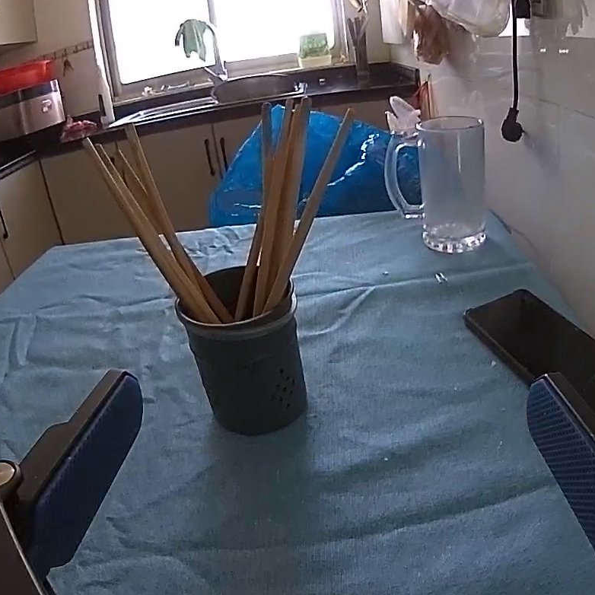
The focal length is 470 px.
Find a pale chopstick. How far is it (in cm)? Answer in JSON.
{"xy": [276, 295], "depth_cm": 31.5}
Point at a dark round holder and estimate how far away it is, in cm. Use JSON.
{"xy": [251, 370], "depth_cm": 29.2}
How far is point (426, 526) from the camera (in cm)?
23.1
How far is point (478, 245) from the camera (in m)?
0.552
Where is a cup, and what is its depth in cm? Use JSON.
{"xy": [450, 144], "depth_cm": 49.9}
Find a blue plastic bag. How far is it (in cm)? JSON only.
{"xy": [357, 182], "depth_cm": 73.3}
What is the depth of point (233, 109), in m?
1.509
